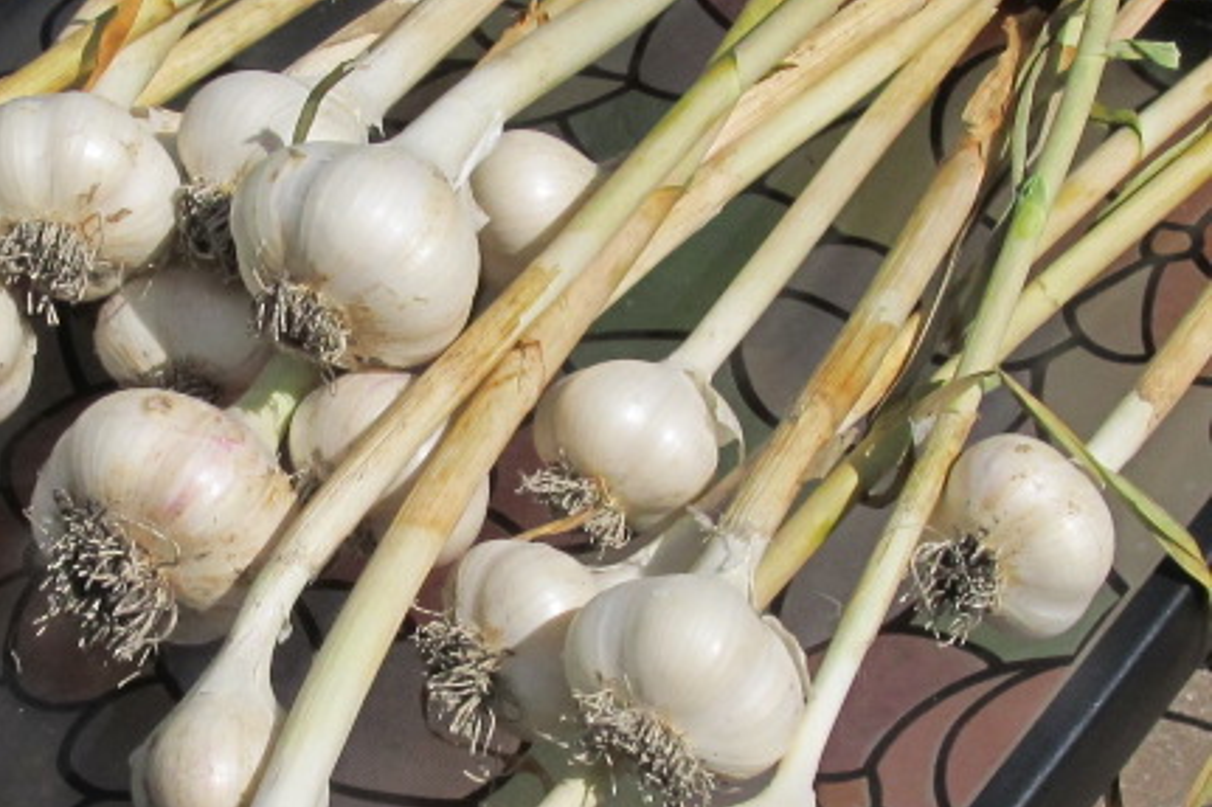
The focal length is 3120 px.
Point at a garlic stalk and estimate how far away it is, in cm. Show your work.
Position in the image: (710, 617)
Edge pixels: (642, 774), (1013, 43)
Apparent size = √((1013 − 642)² + (774 − 43)²) = 820 px
Actual size ≈ 19.9 cm
Depth = focal length × actual size / apparent size = 3120 × 19.9 / 820 = 75.7 cm
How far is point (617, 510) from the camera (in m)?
0.82
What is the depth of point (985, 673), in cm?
87.5
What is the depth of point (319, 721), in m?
0.76
